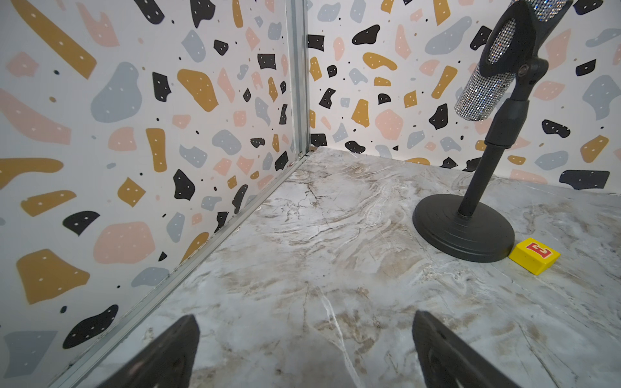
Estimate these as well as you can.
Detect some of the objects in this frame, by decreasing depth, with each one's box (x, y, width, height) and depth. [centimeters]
1. microphone on black stand: [413, 0, 159, 262]; 27.1 cm
2. yellow block: [509, 238, 52, 37]; 23.3 cm

